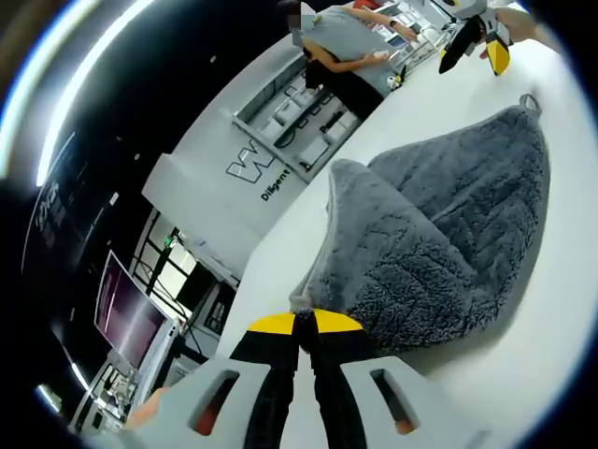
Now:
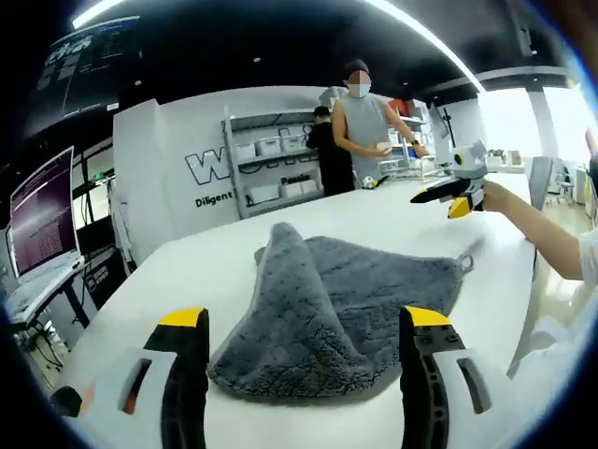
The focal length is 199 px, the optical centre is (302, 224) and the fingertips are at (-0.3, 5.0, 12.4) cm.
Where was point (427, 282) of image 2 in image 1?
[506, 145]
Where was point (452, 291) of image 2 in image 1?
[539, 143]
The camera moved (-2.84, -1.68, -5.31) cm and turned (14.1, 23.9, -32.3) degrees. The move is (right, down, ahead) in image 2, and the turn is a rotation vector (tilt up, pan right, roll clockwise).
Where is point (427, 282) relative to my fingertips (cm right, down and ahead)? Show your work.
Same point in image 1: (506, 145)
Lens distortion: too large to triangulate
Depth by eye ≈ 19.5 cm
Right of the camera ≈ 14.8 cm
Down from the camera ≈ 6.8 cm
Offset = (right, down, depth) − fingertips = (14.8, 6.8, 19.5) − (-0.3, 5.0, 12.4) = (15.1, 1.8, 7.1) cm
If I closed now, would that point be between the fingertips? no
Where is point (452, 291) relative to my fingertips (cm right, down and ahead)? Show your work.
Same point in image 1: (539, 143)
Lens distortion: too large to triangulate
Depth by eye ≈ 16.3 cm
Right of the camera ≈ 16.5 cm
Down from the camera ≈ 7.4 cm
Offset = (right, down, depth) − fingertips = (16.5, 7.4, 16.3) − (-0.3, 5.0, 12.4) = (16.8, 2.4, 3.9) cm
If I closed now, would that point be between the fingertips? no
